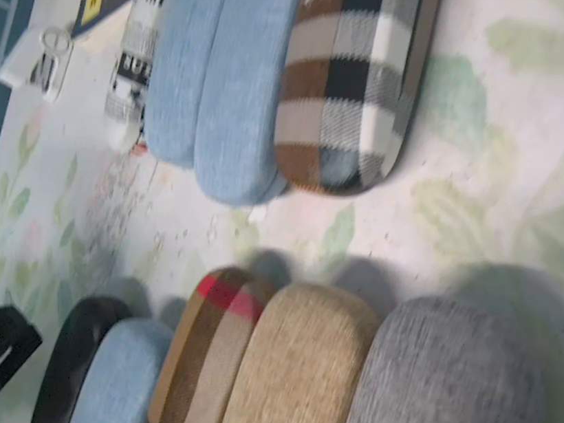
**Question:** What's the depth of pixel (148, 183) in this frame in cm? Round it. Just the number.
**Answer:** 38

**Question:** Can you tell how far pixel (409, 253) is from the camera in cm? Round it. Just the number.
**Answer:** 19

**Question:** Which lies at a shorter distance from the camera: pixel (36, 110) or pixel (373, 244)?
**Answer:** pixel (373, 244)

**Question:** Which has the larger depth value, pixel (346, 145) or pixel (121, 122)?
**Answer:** pixel (121, 122)

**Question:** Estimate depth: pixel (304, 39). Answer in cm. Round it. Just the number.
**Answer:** 21

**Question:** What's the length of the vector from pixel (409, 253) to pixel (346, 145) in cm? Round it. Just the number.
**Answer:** 5

